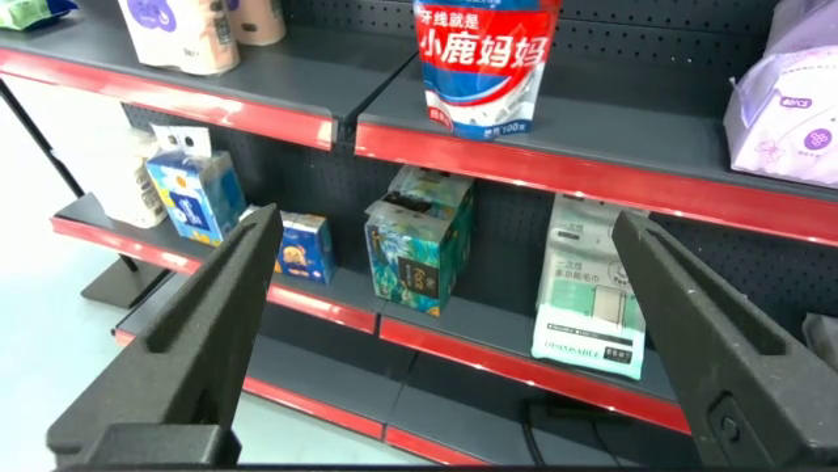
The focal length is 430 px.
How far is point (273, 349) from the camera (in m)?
1.08
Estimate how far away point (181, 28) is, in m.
0.55
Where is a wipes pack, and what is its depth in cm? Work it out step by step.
Location: (786, 112)
Edge pixels: (780, 51), (780, 178)
Size in the image = 178 - 51 = 127 px
Physical size ≈ 12.2 cm
Distance from the camera = focal length * physical size / size in the image = 430 * 12.2 / 127 = 41.3 cm
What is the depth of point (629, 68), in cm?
62.6
